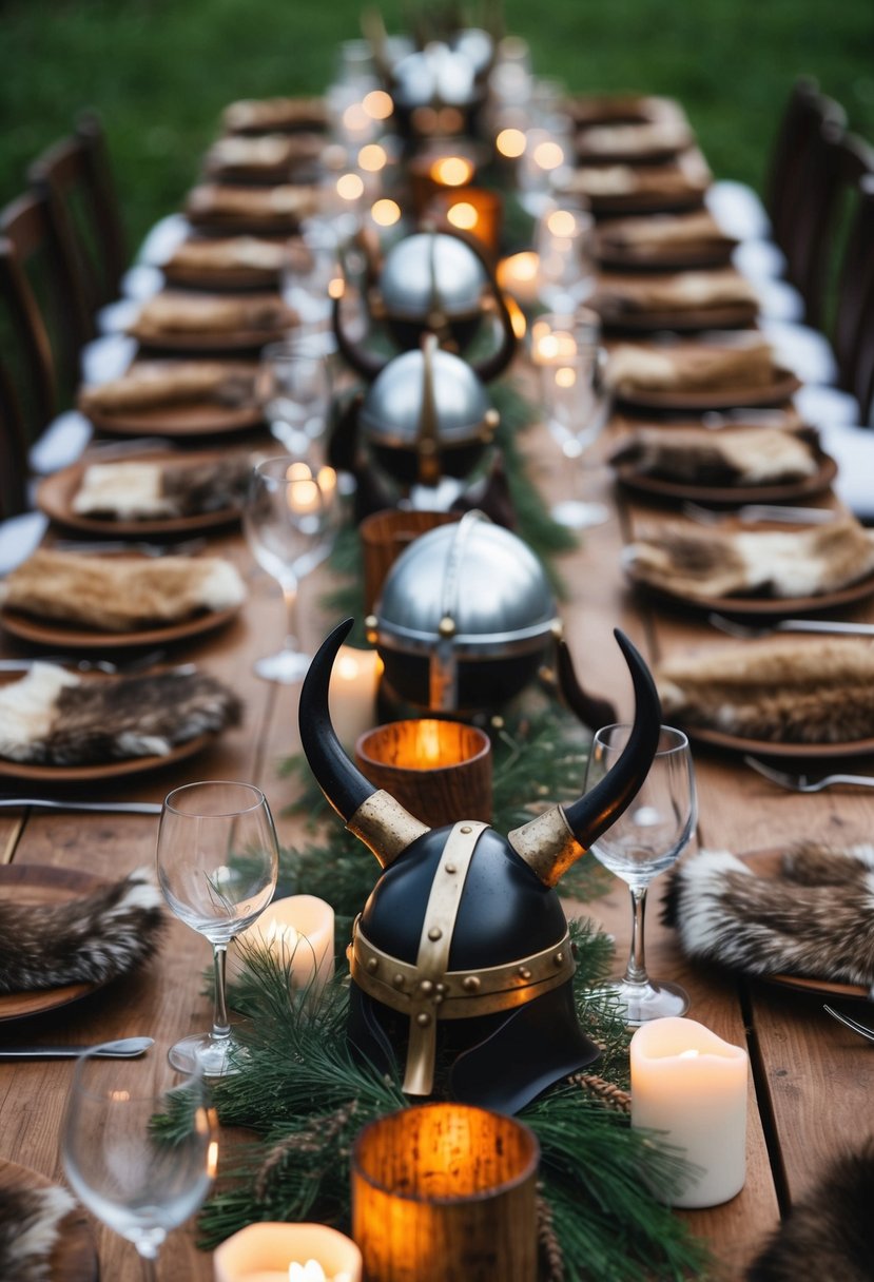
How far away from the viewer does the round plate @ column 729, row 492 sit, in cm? 281.2 centimetres, roughly.
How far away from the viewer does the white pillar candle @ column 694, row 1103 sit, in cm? 164.8 centimetres, roughly.
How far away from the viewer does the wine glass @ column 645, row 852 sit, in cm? 183.3 centimetres, roughly.
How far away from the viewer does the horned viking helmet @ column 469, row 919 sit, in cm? 164.9 centimetres, roughly.
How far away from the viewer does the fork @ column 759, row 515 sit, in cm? 277.2 centimetres, roughly.
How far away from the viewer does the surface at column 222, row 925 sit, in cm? 178.1 centimetres, roughly.
